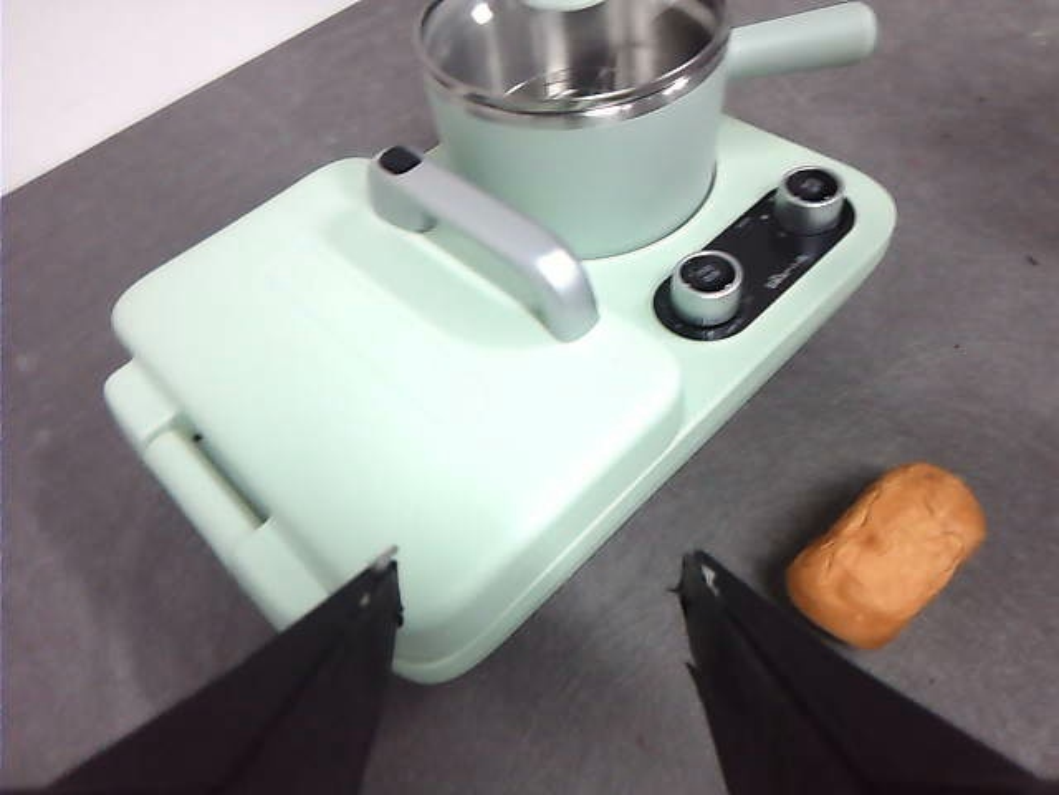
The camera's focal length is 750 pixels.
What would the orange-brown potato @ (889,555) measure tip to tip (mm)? I'd say 92 mm.
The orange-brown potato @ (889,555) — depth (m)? Close to 0.309 m.
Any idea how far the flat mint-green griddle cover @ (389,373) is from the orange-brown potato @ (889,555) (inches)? That's roughly 8.8 in.
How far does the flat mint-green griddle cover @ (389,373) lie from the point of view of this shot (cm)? 32.8 cm, roughly.
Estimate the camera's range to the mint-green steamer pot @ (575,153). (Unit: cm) Roughly 35.3 cm from the viewpoint.
